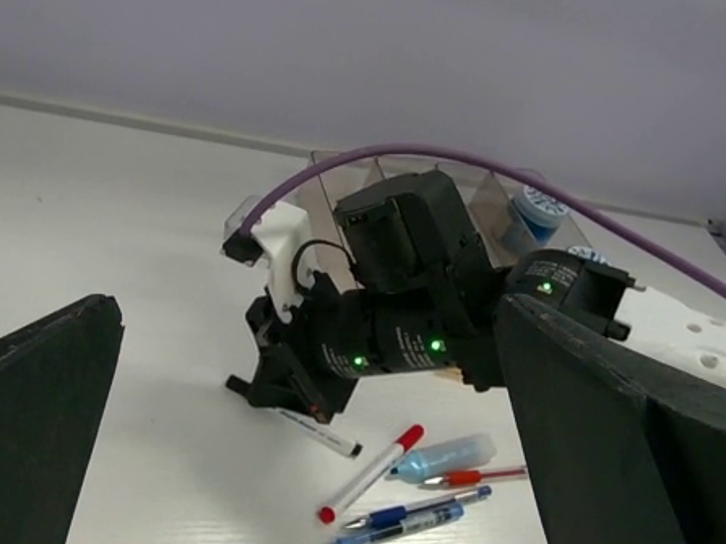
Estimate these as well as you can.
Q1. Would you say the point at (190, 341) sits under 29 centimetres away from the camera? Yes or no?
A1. no

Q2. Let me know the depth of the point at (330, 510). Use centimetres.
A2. ~47.5 centimetres

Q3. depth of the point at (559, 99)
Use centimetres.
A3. ~81.2 centimetres

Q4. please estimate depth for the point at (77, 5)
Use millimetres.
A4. ~626 millimetres

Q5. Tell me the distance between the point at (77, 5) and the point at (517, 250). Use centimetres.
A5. ~54.9 centimetres

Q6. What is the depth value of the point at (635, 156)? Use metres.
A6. ~0.908 metres

